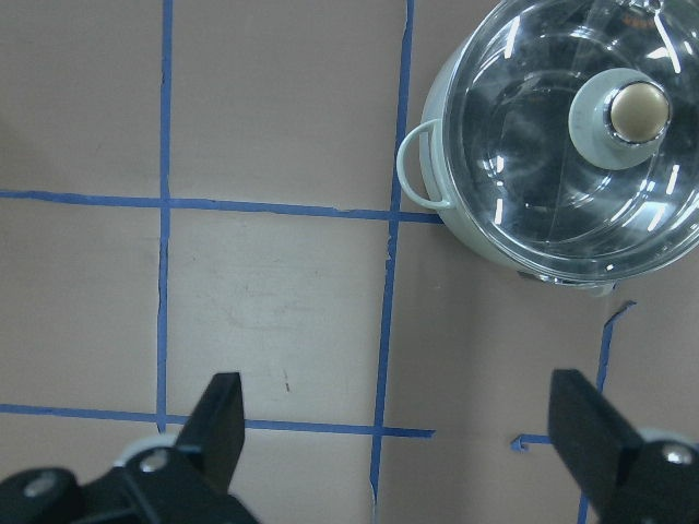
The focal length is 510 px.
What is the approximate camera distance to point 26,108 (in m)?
0.488

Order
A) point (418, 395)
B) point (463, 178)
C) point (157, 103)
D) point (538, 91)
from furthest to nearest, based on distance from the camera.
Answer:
point (418, 395) > point (157, 103) > point (538, 91) > point (463, 178)

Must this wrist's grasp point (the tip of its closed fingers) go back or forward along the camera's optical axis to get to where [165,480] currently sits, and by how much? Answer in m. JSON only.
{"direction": "back", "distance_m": 0.066}

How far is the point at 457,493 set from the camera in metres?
0.546

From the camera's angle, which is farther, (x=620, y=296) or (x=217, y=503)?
(x=620, y=296)

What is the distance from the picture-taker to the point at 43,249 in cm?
50.3

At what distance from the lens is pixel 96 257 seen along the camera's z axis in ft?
1.657

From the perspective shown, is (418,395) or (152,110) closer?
(152,110)

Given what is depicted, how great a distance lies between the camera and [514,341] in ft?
1.733

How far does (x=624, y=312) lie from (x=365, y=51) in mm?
375

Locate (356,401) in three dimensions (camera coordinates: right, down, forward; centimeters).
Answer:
(-0.2, 14.6, 52.9)

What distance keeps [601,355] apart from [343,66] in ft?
1.303

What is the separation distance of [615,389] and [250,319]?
1.290ft

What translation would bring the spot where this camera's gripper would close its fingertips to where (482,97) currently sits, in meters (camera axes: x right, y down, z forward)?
(0.083, -0.162, 0.230)

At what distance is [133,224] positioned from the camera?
50.2 cm

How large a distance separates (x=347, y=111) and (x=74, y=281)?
31.8 centimetres

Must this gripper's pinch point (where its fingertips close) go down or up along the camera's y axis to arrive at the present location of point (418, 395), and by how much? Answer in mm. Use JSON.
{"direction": "down", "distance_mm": 102}

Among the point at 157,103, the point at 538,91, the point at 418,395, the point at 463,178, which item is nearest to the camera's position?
the point at 463,178

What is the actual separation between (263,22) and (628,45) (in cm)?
31.8

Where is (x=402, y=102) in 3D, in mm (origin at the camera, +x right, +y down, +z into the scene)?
(42, -153, 494)

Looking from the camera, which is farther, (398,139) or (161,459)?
(398,139)

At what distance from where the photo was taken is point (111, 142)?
0.493 m

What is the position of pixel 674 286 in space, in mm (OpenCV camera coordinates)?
(329, 28, 531)

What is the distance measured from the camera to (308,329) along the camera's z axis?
1.702 ft

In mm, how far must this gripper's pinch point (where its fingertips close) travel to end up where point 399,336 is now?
366

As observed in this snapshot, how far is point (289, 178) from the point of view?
50.1cm

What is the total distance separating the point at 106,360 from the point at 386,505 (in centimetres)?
32.9
